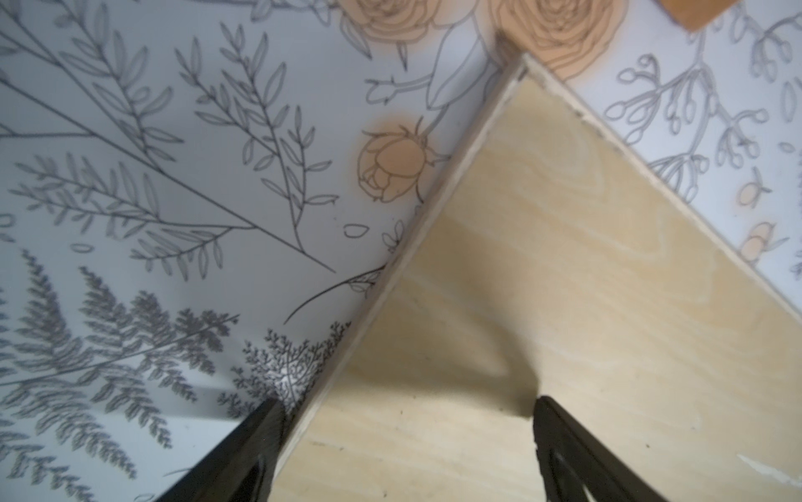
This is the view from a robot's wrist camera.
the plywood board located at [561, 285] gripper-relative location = 2 inches right, 1 inch up and 1 inch forward
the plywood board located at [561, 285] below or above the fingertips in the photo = above
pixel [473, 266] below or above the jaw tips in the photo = above
